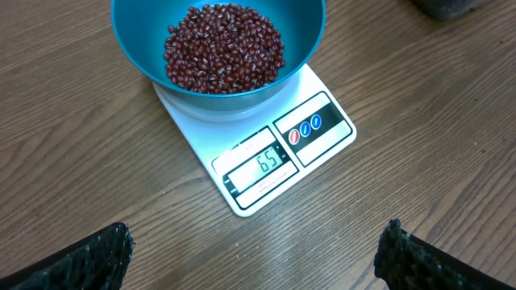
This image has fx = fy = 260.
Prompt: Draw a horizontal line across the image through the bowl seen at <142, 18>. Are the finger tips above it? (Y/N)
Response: N

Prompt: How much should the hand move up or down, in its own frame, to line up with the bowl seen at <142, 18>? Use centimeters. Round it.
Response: up: 7 cm

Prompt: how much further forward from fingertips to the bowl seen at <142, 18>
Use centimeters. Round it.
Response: ~18 cm

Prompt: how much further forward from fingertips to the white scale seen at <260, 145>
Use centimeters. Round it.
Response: ~16 cm

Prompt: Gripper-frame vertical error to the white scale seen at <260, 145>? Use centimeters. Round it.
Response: down: 4 cm

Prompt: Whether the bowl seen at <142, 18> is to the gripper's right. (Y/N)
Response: N

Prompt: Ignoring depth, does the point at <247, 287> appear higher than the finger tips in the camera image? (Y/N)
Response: N

